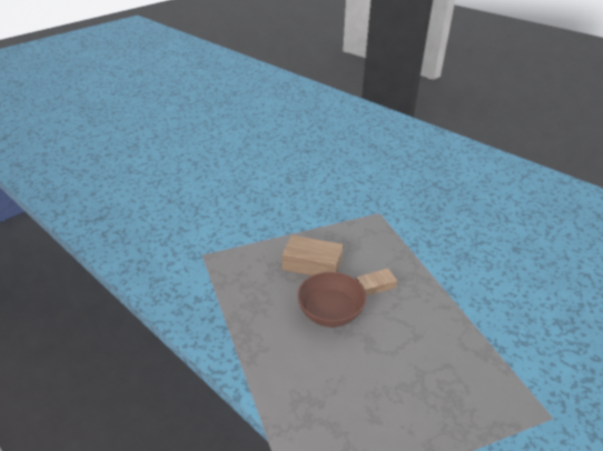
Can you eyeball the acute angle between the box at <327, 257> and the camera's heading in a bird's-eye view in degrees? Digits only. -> 74
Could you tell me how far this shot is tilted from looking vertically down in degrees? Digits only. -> 53
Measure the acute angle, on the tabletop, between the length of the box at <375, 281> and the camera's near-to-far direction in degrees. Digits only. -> 69
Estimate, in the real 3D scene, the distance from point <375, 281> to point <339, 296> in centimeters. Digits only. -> 6.0
